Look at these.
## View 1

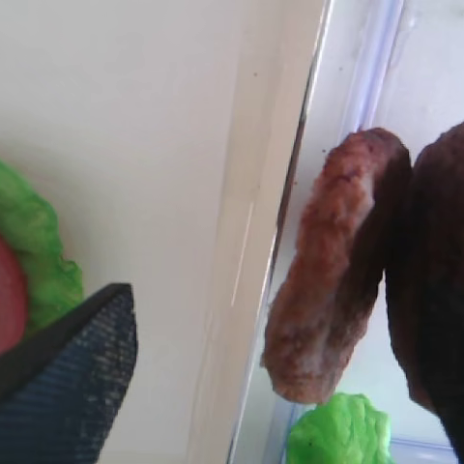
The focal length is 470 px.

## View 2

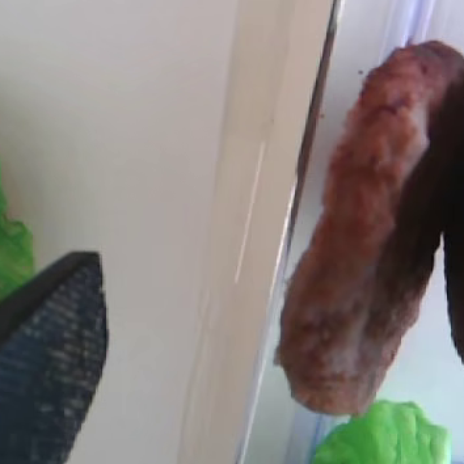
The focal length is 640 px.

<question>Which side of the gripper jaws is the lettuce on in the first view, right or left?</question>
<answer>right</answer>
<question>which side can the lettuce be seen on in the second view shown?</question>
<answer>right</answer>
